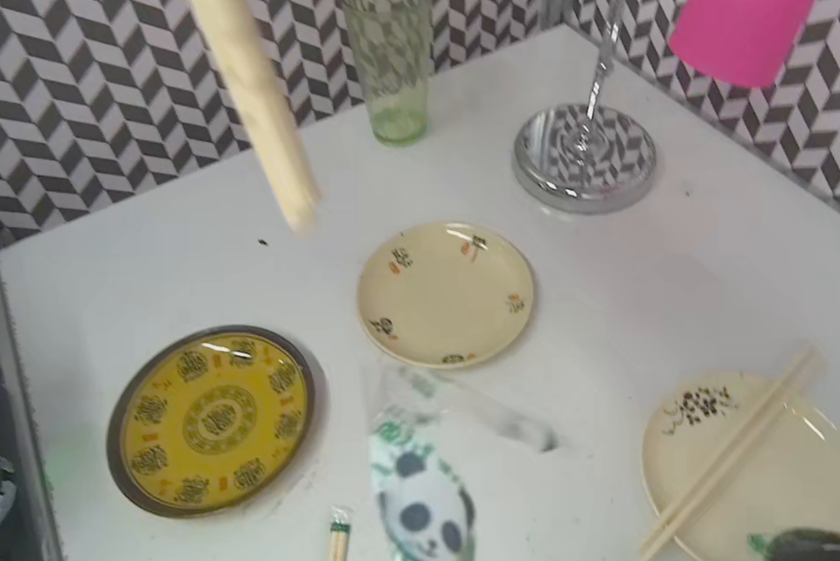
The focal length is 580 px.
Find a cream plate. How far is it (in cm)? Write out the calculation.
Location: (446, 293)
Opposite edges: (358, 295), (532, 295)
Size in the image = 532 - 358 = 174 px
True size ~ 15.7 cm
Depth = focal length * true size / size in the image = 580 * 15.7 / 174 = 52.3 cm
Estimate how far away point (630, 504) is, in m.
0.416
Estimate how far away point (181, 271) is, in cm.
54.9
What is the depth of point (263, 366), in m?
0.484
